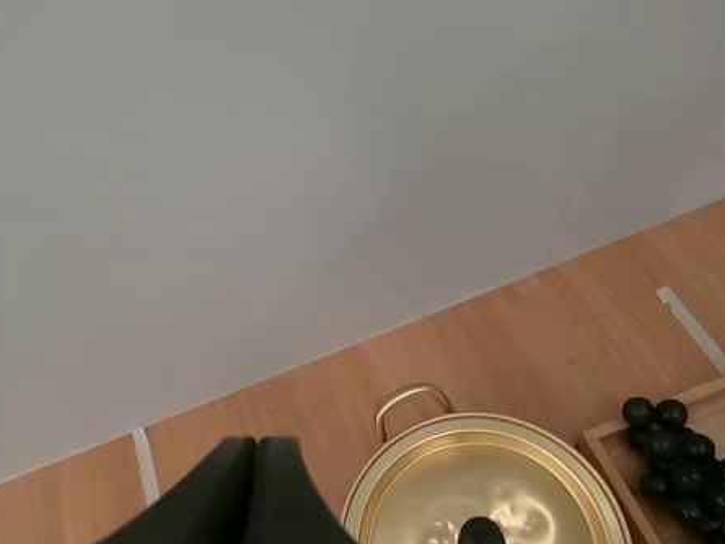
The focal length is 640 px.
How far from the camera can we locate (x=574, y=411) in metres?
0.49

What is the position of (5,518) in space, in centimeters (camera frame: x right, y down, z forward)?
(-30.0, 20.7, 50.2)

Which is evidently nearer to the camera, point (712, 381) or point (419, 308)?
point (712, 381)

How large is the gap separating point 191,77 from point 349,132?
9.9 centimetres

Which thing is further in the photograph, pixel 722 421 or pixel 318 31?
pixel 722 421

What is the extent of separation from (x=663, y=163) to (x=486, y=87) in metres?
0.21

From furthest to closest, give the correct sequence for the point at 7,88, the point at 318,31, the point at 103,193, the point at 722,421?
1. the point at 722,421
2. the point at 103,193
3. the point at 318,31
4. the point at 7,88

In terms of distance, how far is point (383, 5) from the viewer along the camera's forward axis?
1.023ft

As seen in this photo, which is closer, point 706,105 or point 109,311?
point 109,311

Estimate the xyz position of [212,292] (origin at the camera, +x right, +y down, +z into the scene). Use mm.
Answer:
(-103, 14, 430)

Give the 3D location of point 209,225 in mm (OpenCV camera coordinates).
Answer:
(-92, -28, 380)

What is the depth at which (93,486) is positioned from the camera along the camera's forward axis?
0.51 meters

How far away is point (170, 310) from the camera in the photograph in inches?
16.83

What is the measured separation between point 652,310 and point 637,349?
40mm

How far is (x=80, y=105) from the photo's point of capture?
0.953 ft

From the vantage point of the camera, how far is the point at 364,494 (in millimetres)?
398

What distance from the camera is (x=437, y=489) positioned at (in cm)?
39.7

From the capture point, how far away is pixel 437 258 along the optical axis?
0.50m

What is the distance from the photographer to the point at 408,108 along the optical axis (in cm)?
36.8

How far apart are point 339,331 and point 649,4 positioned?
0.31 metres

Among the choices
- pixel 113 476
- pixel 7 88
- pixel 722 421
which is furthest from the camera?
pixel 113 476

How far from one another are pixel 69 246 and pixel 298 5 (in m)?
0.18

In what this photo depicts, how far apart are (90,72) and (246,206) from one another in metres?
0.12
